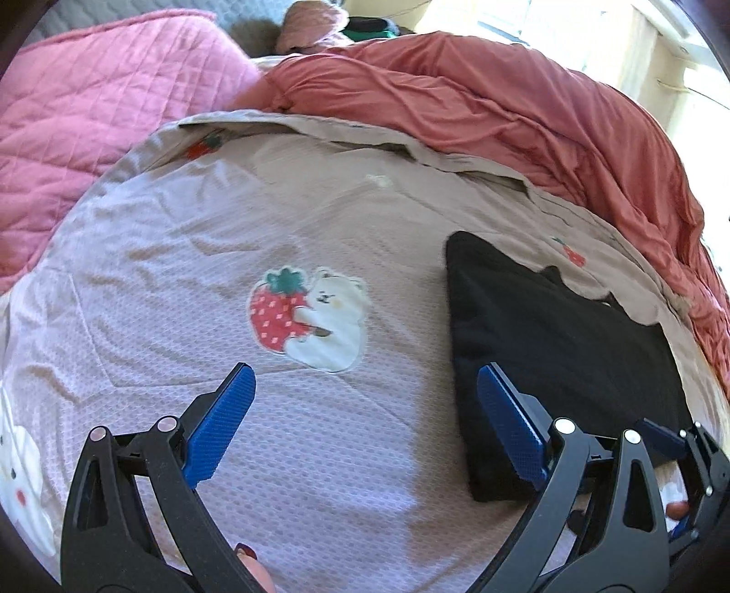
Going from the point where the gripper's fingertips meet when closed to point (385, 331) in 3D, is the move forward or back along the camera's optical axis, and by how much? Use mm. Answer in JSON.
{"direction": "forward", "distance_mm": 73}

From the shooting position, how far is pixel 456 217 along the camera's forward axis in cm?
32.7

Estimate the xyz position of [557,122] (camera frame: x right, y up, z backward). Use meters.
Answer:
(0.392, 0.343, -0.394)

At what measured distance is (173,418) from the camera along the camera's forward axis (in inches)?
2.57

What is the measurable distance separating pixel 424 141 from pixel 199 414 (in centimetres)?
48.4

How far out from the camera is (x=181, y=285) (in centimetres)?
18.5

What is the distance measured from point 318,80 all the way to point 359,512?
63.5 cm

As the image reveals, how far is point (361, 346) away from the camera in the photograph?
0.191 metres

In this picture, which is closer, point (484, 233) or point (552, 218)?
point (484, 233)

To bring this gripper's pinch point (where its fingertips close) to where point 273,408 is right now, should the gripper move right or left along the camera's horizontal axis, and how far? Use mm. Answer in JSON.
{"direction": "left", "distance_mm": 52}

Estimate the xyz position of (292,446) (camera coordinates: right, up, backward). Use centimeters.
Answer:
(-3.9, -8.4, -13.3)

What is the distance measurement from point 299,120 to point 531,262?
0.375 meters

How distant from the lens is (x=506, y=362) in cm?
16.8

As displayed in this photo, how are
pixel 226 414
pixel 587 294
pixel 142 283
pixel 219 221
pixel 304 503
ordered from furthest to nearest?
1. pixel 587 294
2. pixel 219 221
3. pixel 142 283
4. pixel 304 503
5. pixel 226 414

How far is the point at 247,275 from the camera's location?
207 millimetres

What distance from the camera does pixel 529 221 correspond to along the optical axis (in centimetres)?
36.9

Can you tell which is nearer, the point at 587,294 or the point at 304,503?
the point at 304,503

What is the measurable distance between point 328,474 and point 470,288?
0.164m

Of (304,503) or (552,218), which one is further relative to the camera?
(552,218)

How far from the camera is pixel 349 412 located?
6.14 inches

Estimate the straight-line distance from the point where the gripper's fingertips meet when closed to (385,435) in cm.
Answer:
5.4

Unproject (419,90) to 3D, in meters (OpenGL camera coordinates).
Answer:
(0.100, 0.368, -0.411)

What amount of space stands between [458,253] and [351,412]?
6.15 inches

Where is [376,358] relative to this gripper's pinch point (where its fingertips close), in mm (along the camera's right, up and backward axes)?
(8, -11, -56)

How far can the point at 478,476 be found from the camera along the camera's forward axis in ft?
0.403

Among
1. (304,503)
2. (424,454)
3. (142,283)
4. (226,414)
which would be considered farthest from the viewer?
(142,283)

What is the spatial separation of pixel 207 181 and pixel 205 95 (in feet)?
0.886
